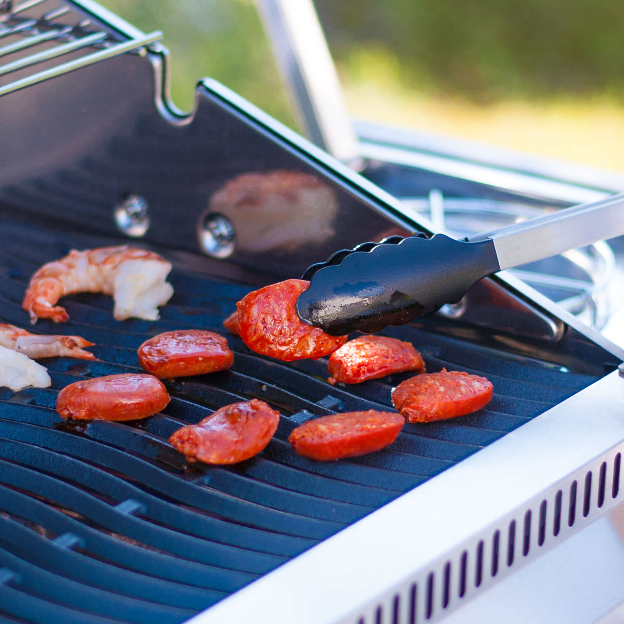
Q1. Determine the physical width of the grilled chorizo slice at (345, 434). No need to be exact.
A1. Roughly 2 cm.

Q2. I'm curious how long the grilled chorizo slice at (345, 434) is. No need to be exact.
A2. Roughly 5 cm.

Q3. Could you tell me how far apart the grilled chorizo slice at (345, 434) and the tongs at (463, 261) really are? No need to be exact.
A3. Roughly 11 cm.

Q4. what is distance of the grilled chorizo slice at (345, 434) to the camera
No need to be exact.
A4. Roughly 57 cm.

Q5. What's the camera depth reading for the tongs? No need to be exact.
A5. Roughly 60 cm.

